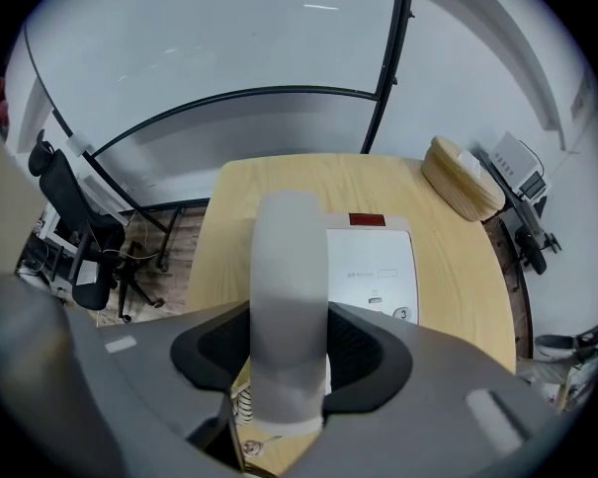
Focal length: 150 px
In camera coordinates, the spot at (215, 114) has a depth of 53.6 cm.
From the viewpoint of this photo, the spot at (287, 277) is 8.6 cm away.
Between the spot at (319, 147) and the handset at (289, 252), the one lying at greater depth is the spot at (319, 147).
